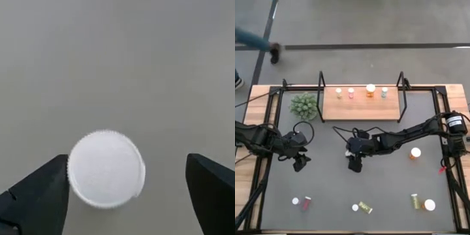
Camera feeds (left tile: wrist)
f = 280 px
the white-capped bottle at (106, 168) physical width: 3 cm
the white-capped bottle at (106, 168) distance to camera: 10 cm
